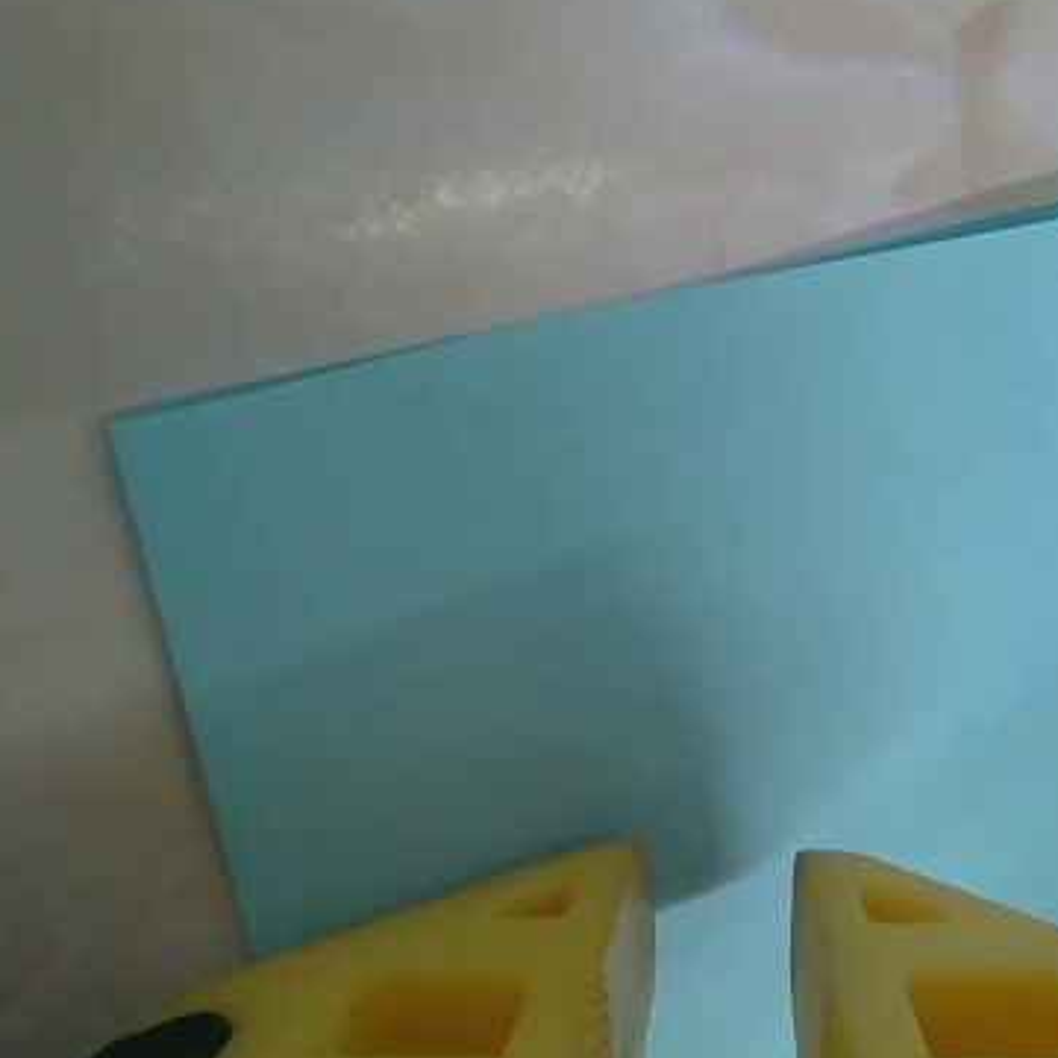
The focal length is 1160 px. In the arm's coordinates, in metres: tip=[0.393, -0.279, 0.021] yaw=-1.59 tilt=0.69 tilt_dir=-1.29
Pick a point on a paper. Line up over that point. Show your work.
Paper: pixel (742, 571)
Going straight down, the gripper lands at: (683, 881)
Gap right in the picture ≈ 0.005 m
Gap up in the picture ≈ 0.027 m
Picture right, in the arm's axes = (cos(yaw), sin(yaw)) = (cos(-1.59), sin(-1.59)) = (-0.019, -1.000)
Picture up, in the arm's axes = (-sin(yaw), cos(yaw)) = (1.000, -0.019)
Move = gap right * picture right + gap up * picture up = 0.005 * (-0.019, -1.000) + 0.027 * (1.000, -0.019) = (0.027, -0.006) m
Target = tip + move = (0.393, -0.279) + (0.027, -0.006) = (0.420, -0.285) m
Distance to move = sqrt(0.027^2 + (-0.006)^2) = 0.028 m
Lined up to begin with (within 0.02 m)? 0.028 >= 0.02, so no
